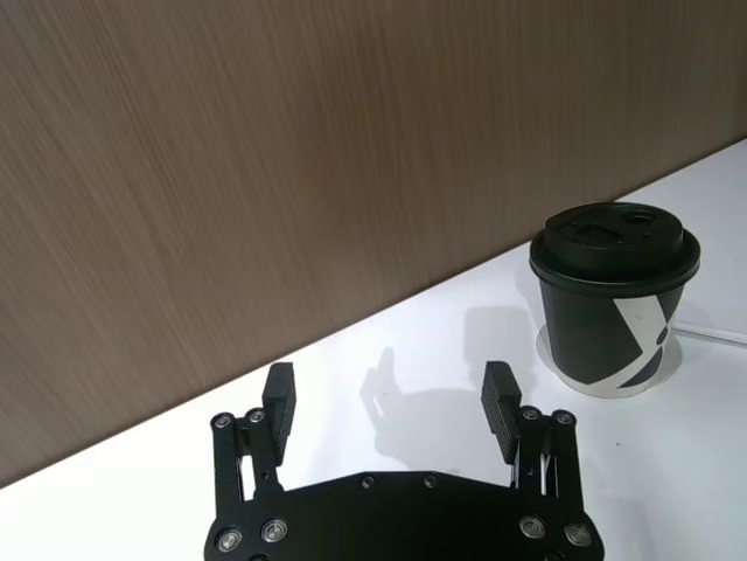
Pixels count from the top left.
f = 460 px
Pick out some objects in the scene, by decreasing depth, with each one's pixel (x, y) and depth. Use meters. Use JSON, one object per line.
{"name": "white cable", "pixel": [682, 327], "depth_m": 0.319}
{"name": "black paper coffee cup", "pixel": [613, 276], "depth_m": 0.233}

